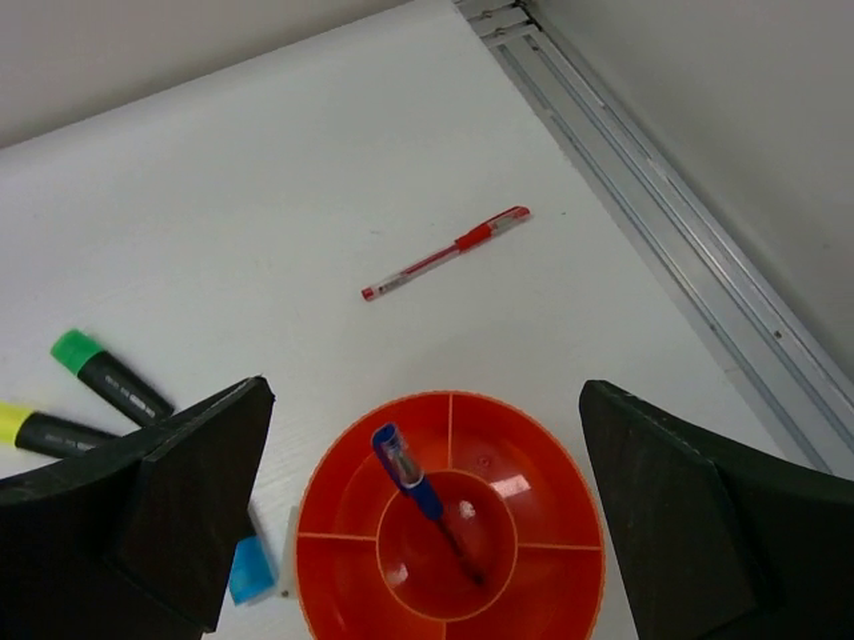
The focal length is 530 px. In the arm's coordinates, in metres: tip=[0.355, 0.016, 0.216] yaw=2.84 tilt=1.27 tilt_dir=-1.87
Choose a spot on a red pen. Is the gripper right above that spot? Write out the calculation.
Red pen: at (514, 216)
Going straight down, the gripper lands at: (437, 468)
Error right in the image: about 0.063 m
Error up in the image: about 0.204 m
Image right, in the arm's axes = (cos(yaw), sin(yaw)) = (cos(2.84), sin(2.84)) = (-0.955, 0.297)
Image up, in the arm's axes = (-sin(yaw), cos(yaw)) = (-0.297, -0.955)
Move = error right * image right + error up * image up = 0.063 * (-0.955, 0.297) + 0.204 * (-0.297, -0.955) = (-0.121, -0.176) m
New position = tip + move = (0.355, 0.016) + (-0.121, -0.176) = (0.234, -0.160) m
Distance to move = sqrt((-0.121)^2 + (-0.176)^2) = 0.214 m
Lined up (within 0.02 m)? 0.214 >= 0.02, so no
